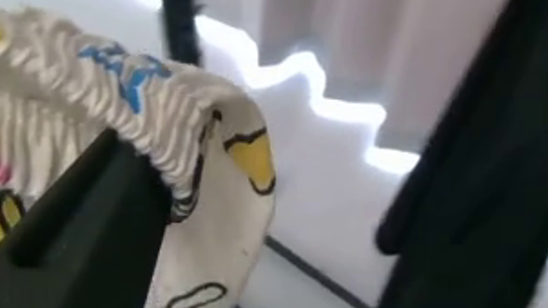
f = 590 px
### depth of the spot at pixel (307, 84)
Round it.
4ft

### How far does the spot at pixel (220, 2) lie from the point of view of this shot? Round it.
4ft

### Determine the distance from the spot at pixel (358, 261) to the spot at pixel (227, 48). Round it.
2ft

